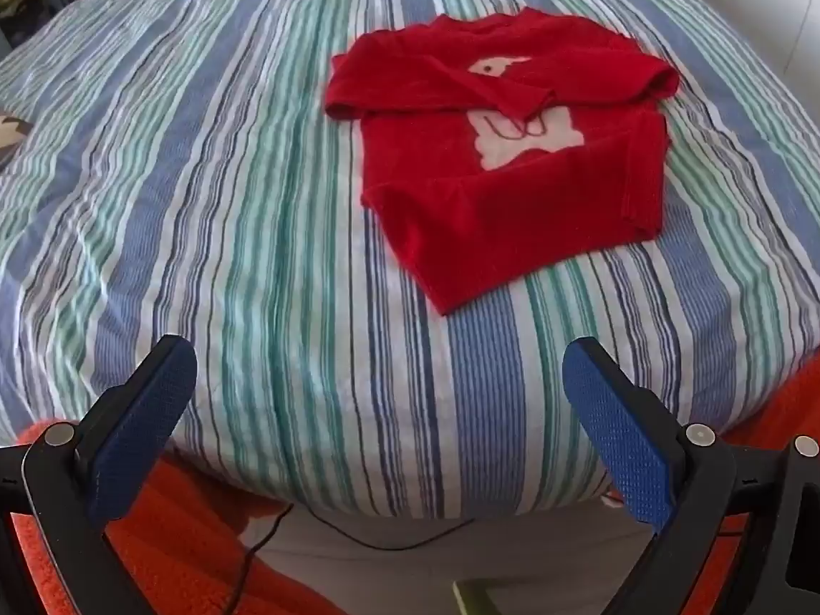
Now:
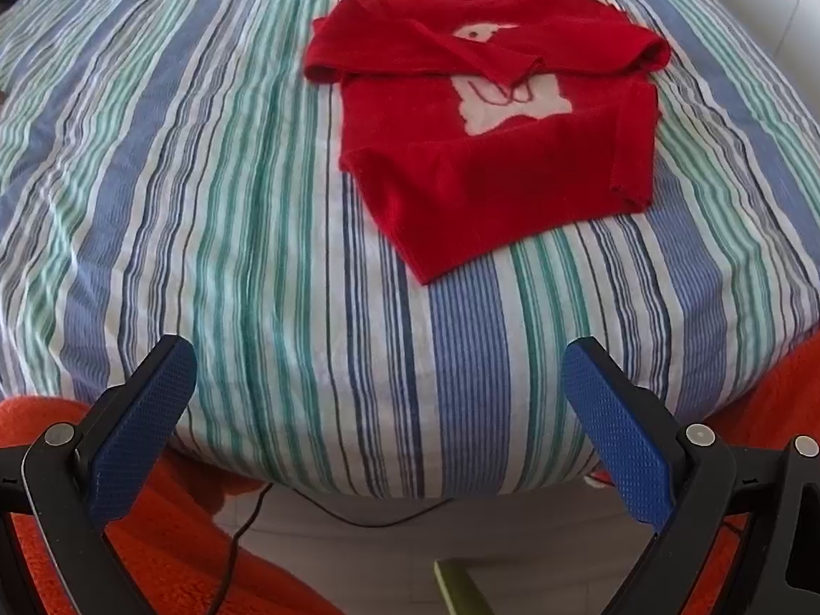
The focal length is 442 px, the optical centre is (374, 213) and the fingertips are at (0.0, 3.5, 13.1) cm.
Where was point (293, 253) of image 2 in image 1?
[318, 286]
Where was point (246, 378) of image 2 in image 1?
[273, 404]
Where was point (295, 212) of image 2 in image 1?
[319, 247]
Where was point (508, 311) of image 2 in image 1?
[523, 338]
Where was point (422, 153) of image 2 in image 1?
[441, 189]
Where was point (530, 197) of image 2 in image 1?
[544, 229]
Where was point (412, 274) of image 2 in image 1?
[432, 305]
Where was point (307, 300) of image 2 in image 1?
[332, 330]
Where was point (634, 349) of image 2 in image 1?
[644, 373]
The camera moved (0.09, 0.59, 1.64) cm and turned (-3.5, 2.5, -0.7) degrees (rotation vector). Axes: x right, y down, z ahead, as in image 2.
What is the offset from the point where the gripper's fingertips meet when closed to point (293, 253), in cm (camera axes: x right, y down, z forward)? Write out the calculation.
In image 1: (318, 286)
Lens distortion: small
With the camera's turn undone = (318, 286) rotated by (3.5, -2.5, 0.7) degrees = (298, 258)
Parallax in x = 298 - 293 = 5 px, too small to triangulate
Depth ~ 32.3 cm
Right of the camera = (x - centre x) * depth / focal length = (293 - 374) * 32.3 / 442 = -5.9 cm
Down from the camera = (y - centre y) * depth / focal length = (253 - 213) * 32.3 / 442 = 2.9 cm
From the fingertips = (right, down, depth) - fingertips = (-5.9, 2.9, 32.3) - (0.0, 3.5, 13.1) = (-5.9, -0.6, 19.2) cm
Would closing now pinch that exact spot? no
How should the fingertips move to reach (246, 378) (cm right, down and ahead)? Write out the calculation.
In image 1: (273, 404)
Lens distortion: too large to triangulate
Depth ~ 26.9 cm
Right of the camera ~ -8.5 cm
Down from the camera ~ 10.9 cm
From the fingertips = (right, down, depth) - fingertips = (-8.5, 10.9, 26.9) - (0.0, 3.5, 13.1) = (-8.5, 7.4, 13.8) cm
Would closing now pinch that exact spot? no
